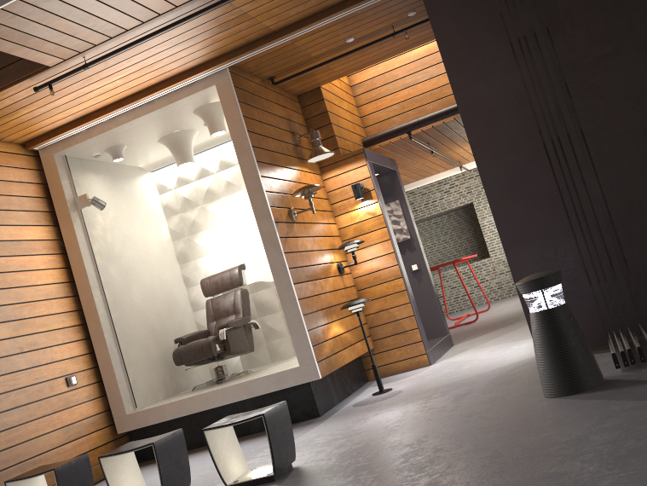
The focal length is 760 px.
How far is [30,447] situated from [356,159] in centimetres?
407

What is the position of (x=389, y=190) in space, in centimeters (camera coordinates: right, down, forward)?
(78, -62, 898)

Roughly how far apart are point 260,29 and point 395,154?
4.39 m

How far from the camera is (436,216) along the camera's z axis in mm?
15983

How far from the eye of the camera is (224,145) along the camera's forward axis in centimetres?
819

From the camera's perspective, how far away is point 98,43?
5230mm

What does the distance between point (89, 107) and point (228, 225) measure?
2.25m

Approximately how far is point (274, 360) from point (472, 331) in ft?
10.3

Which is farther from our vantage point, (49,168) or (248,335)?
(248,335)

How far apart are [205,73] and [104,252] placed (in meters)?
2.06

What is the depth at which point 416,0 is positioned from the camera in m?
6.26

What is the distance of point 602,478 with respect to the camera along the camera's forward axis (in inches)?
105

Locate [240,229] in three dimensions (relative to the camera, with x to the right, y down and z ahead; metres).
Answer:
(-0.89, -0.14, 8.12)

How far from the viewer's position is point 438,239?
53.5 feet

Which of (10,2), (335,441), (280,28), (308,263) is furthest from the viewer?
(308,263)

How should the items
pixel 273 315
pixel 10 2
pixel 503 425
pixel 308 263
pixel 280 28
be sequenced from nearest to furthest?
pixel 503 425 → pixel 10 2 → pixel 280 28 → pixel 308 263 → pixel 273 315

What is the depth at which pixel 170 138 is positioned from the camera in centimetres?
740

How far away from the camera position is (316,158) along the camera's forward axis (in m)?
7.33

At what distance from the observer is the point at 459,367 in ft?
22.1

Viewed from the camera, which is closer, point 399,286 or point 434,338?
point 399,286

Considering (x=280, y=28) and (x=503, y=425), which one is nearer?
(x=503, y=425)

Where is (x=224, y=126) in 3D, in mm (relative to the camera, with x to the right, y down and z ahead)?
(-905, -1064, 6919)

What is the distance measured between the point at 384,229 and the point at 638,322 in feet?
9.86
